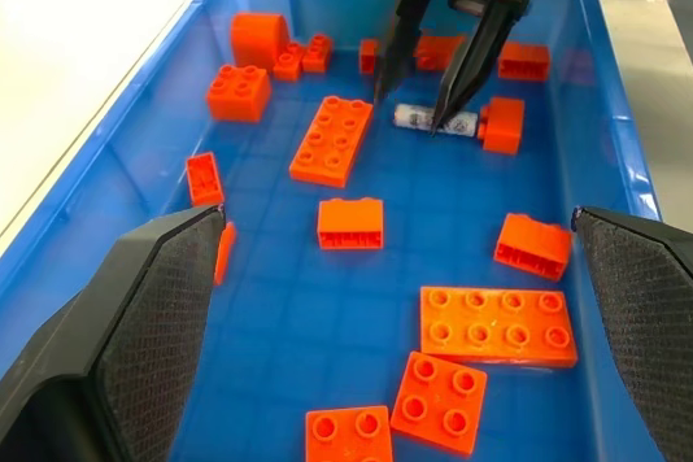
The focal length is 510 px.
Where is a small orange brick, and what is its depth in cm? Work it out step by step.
Location: (500, 125)
Opposite edges: (480, 123), (522, 127)
Size in the image = √((522 - 480)² + (127 - 123)²) = 42 px
Real size ≈ 2.3 cm
Distance from the camera = focal length · real size / size in the image = 510 · 2.3 / 42 = 27.9 cm
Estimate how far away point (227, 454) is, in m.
0.19
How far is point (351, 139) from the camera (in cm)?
28.3
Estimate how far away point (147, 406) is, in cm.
6.6
